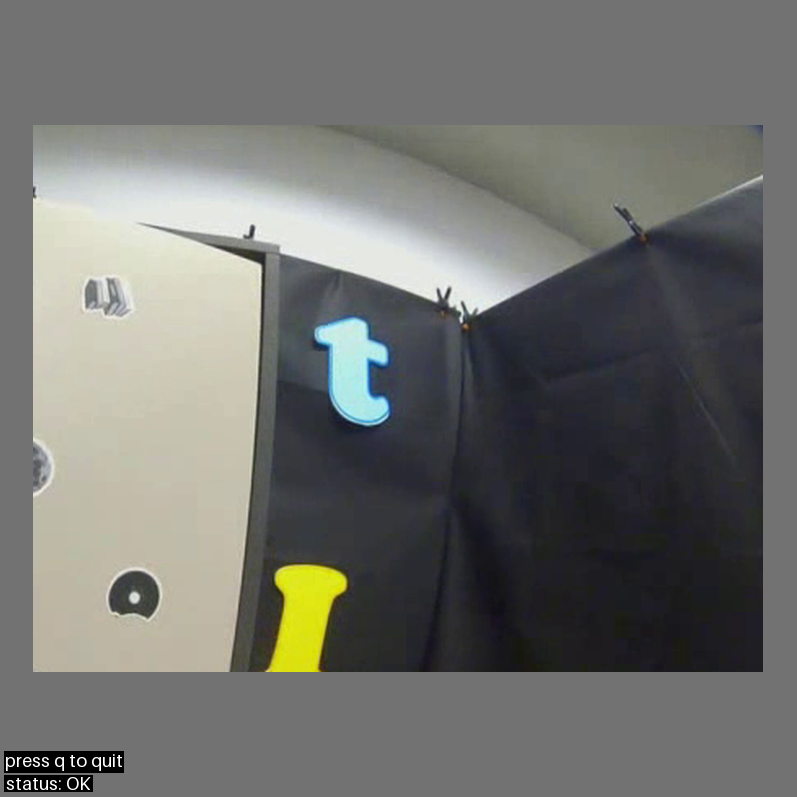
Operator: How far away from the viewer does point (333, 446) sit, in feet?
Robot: 4.0
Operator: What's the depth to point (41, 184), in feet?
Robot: 3.2
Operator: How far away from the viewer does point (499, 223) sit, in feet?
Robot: 8.0
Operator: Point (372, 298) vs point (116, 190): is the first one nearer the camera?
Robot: no
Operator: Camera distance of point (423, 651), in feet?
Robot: 3.8
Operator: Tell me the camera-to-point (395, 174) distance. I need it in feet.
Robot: 6.7
